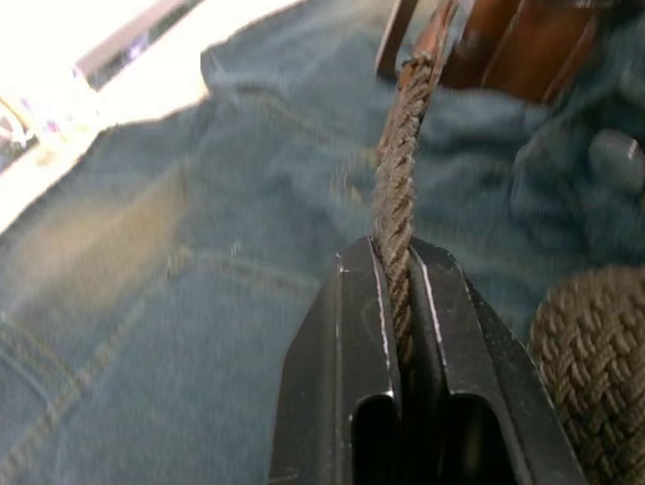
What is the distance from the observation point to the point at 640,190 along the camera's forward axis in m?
0.119

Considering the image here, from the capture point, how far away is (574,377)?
9.0 cm

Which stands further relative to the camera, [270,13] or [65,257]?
[270,13]

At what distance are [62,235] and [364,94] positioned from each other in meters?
0.213

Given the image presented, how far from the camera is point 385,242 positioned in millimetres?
78

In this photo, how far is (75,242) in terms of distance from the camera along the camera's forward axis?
0.308 m

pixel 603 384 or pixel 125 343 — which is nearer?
pixel 603 384

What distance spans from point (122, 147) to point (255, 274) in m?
0.206

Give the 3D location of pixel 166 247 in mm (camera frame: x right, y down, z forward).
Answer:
(-82, 2, 260)

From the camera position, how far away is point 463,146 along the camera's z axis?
8.16 inches

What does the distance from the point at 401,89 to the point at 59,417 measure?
193 millimetres

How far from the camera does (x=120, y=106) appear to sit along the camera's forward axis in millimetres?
464

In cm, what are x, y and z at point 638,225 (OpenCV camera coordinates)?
(8.2, -0.4, 12.2)

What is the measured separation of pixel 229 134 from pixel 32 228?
0.524 ft

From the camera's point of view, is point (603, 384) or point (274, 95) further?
point (274, 95)

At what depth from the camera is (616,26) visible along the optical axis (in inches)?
4.51

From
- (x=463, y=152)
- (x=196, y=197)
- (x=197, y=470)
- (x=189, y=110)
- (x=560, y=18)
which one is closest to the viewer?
(x=560, y=18)

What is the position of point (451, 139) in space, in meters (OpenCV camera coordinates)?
(0.057, -0.046, 0.214)

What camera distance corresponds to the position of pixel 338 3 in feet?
1.328

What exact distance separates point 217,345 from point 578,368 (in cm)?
14.3

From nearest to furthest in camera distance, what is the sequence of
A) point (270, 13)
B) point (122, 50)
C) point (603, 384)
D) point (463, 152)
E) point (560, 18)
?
point (603, 384) → point (560, 18) → point (463, 152) → point (270, 13) → point (122, 50)

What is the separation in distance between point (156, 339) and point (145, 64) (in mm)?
411

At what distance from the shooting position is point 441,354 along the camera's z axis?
0.204 feet
